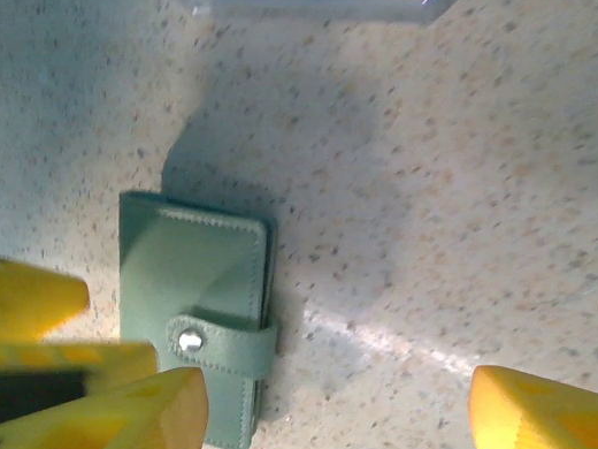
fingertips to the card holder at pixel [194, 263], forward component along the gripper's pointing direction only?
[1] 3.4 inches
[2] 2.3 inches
1
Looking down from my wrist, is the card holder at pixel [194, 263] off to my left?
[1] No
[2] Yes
2
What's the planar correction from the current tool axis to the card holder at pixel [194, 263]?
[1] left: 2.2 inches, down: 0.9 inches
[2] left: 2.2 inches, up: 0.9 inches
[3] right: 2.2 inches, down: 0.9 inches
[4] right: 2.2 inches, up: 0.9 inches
1
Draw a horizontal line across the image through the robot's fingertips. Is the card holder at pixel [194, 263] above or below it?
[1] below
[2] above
2
